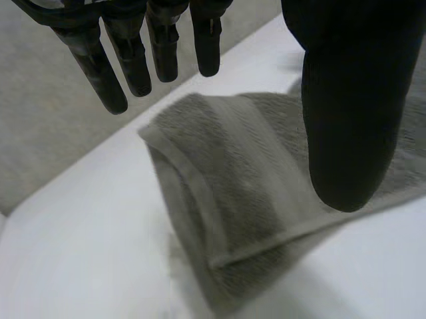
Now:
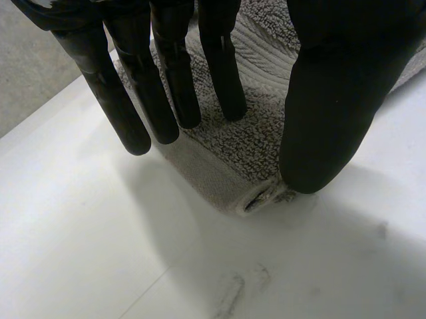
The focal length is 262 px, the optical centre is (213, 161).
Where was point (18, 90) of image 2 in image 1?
[62, 150]
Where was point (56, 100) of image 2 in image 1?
[88, 158]
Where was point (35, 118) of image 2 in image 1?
[71, 172]
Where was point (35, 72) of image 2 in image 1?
[75, 137]
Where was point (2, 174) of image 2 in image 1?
[45, 218]
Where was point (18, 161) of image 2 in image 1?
[57, 209]
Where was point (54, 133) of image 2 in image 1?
[85, 189]
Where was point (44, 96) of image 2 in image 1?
[80, 154]
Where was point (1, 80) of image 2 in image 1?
[51, 143]
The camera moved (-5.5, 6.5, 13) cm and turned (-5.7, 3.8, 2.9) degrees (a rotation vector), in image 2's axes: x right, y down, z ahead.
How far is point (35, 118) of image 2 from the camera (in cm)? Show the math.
Match in image 1: (71, 172)
Lens distortion: small
Corrected for the turn = (71, 172) rotated by (5.7, -3.8, -2.9) degrees = (48, 154)
Disparity in y = 154 − 118 = 36 px
Pixels from centre = 154 − 161 = -7 px
Depth = (focal length × move down − pixels from centre × move ahead) / disparity = (262 × 6.5 − (-7) × 13) / 36 = (1703 − (-91)) / 36 = 1794 / 36 = 49.8 cm
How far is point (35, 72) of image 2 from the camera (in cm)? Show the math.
Match in image 1: (75, 137)
Lens distortion: small
Corrected for the turn = (75, 137) rotated by (5.7, -3.8, -2.9) degrees = (48, 117)
Disparity in y = 117 − 72 = 45 px
Pixels from centre = 117 − 161 = -44 px
Depth = (focal length × move down − pixels from centre × move ahead) / disparity = (262 × 6.5 − (-44) × 13) / 45 = (1703 − (-572)) / 45 = 2275 / 45 = 50.6 cm
